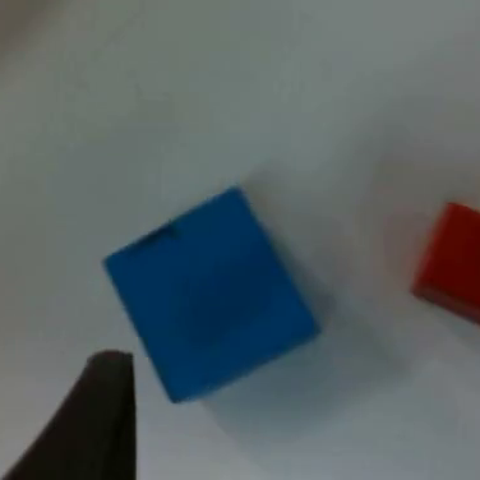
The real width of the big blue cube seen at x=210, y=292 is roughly 0.05 m.
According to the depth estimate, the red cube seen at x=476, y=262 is 0.24 m from the camera.
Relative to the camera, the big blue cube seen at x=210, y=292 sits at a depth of 0.24 m.
